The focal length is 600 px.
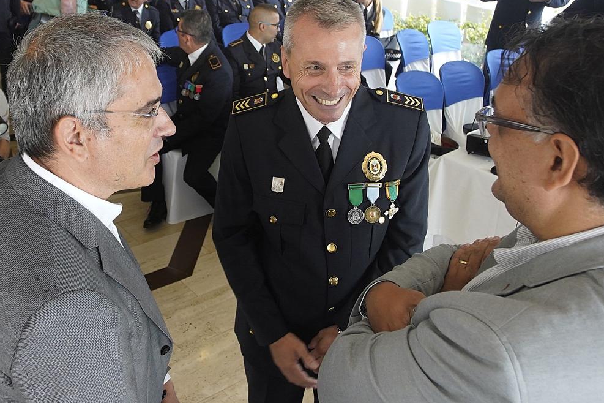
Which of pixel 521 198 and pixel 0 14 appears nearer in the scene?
pixel 521 198

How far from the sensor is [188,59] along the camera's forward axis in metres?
4.35

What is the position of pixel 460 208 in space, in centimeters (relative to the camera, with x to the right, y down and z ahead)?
(92, 3, 383)

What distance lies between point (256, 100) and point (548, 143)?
114cm

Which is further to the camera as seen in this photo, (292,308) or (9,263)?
(292,308)

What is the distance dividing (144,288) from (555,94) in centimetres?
81

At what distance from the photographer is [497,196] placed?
1117 mm

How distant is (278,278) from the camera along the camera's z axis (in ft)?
6.44

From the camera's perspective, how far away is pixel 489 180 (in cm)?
353

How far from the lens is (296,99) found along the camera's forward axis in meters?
1.85

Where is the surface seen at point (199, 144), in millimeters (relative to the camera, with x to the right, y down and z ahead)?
(-731, -406, 4167)

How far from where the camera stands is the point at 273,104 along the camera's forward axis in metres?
1.90

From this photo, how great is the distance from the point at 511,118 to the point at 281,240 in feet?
3.25

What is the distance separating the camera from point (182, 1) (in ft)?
21.0

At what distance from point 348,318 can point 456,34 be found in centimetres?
553

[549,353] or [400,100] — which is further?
[400,100]

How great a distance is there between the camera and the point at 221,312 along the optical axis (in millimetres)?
3604

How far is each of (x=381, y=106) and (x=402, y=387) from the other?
3.70 ft

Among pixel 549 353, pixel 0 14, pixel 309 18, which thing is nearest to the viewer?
pixel 549 353

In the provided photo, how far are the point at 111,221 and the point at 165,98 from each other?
3758mm

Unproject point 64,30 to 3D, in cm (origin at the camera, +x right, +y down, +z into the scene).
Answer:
(-47, -34, 111)

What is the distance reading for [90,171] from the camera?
1144 mm

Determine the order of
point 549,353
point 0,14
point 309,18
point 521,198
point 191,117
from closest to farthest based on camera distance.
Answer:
1. point 549,353
2. point 521,198
3. point 309,18
4. point 191,117
5. point 0,14
